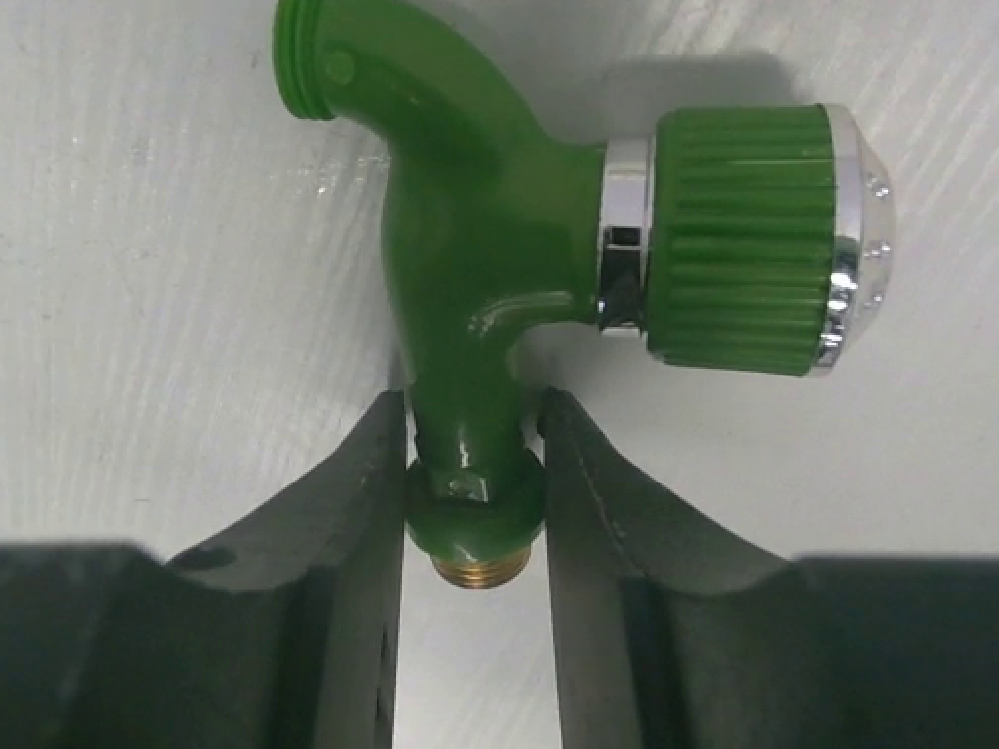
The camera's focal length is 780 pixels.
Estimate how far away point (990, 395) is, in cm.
14.7
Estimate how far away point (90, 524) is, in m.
0.173
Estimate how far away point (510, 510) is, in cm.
13.0
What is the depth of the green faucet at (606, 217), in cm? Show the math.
Real span ≈ 6.8 cm
Endpoints: (388, 282), (863, 141)
Span in pixels = sqrt((863 - 388)^2 + (282 - 141)^2) = 495 px
Depth = focal length * real span / span in pixels = 780 * 6.8 / 495 = 10.7 cm
